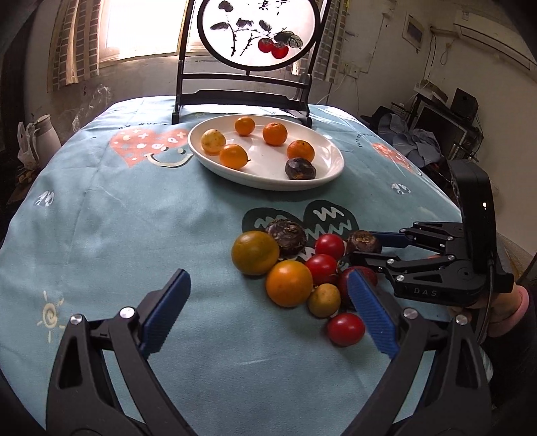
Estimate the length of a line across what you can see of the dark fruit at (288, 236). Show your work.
Real span ~ 4.0 cm
Edge pixels: (277, 219), (299, 252)
Apparent span = sqrt((299 - 277)**2 + (252 - 219)**2) = 40 px
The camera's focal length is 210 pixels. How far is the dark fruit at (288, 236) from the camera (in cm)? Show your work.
Depth = focal length * real span / apparent span = 210 * 4.0 / 40 = 21.0 cm
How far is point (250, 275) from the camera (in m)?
0.17
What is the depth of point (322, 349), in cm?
13.5
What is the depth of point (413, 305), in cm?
17.2
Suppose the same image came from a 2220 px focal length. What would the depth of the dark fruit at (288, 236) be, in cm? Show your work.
Depth = focal length * real span / apparent span = 2220 * 4.0 / 40 = 222.0 cm
